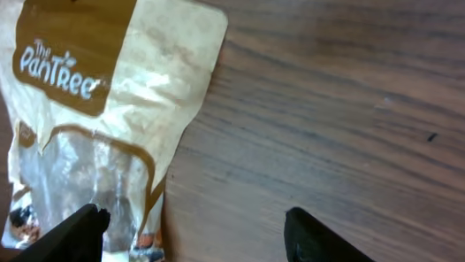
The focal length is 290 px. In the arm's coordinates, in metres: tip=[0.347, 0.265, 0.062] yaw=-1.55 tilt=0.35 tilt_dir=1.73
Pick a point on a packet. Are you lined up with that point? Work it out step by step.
Packet: at (103, 45)
Where the gripper would land: (246, 125)
Gap right in the picture ≈ -0.075 m
Gap up in the picture ≈ 0.039 m
Picture right, in the arm's axes = (cos(yaw), sin(yaw)) = (cos(-1.55), sin(-1.55)) = (0.021, -1.000)
Picture up, in the arm's axes = (-sin(yaw), cos(yaw)) = (1.000, 0.021)
Move = gap right * picture right + gap up * picture up = -0.075 * (0.021, -1.000) + 0.039 * (1.000, 0.021) = (0.037, 0.076) m
Target = tip + move = (0.347, 0.265) + (0.037, 0.076) = (0.384, 0.341) m
Length of the move = sqrt(0.037^2 + 0.076^2) = 0.085 m
Lined up (within 0.02 m)? 0.085 >= 0.02, so no
